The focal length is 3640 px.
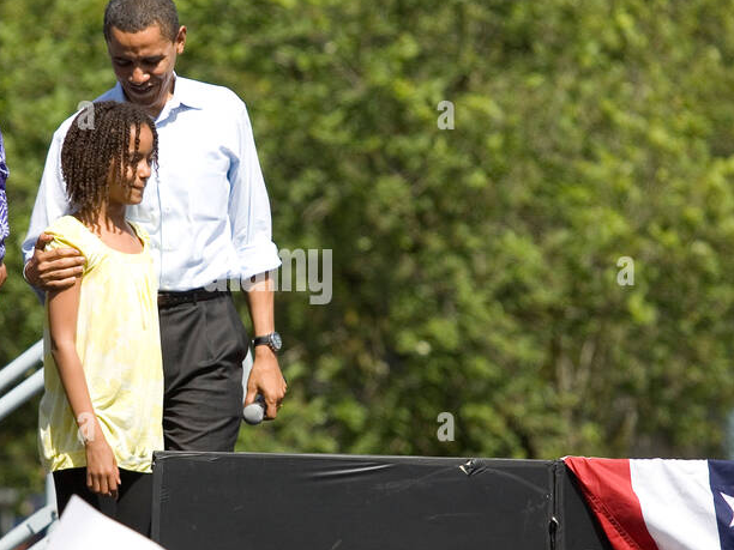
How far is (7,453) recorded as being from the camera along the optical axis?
31641 mm

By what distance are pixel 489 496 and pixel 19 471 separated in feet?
71.6

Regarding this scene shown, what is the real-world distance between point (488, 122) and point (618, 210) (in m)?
1.53

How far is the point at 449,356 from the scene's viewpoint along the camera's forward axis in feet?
90.5

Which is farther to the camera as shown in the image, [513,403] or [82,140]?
[513,403]

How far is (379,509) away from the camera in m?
9.72

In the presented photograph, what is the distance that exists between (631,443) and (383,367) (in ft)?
8.47

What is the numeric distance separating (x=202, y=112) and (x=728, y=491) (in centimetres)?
196

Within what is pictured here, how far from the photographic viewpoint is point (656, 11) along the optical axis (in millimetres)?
31633

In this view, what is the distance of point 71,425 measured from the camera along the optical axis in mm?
9953

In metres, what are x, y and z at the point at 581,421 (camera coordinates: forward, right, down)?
(29.62, 1.74, 1.19)

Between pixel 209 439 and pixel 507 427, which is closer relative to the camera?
pixel 209 439

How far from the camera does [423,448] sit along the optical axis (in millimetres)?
28365

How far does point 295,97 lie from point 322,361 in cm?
217

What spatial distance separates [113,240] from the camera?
10.2m

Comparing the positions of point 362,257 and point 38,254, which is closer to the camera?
point 38,254

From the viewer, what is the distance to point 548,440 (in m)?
28.2

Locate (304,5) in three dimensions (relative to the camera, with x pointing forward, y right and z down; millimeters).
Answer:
(27249, -471, -2018)

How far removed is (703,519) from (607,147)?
1788 centimetres

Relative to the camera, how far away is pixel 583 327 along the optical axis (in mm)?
28069

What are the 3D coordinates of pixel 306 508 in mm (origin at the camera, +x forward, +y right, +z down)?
(9647, -161, 620)
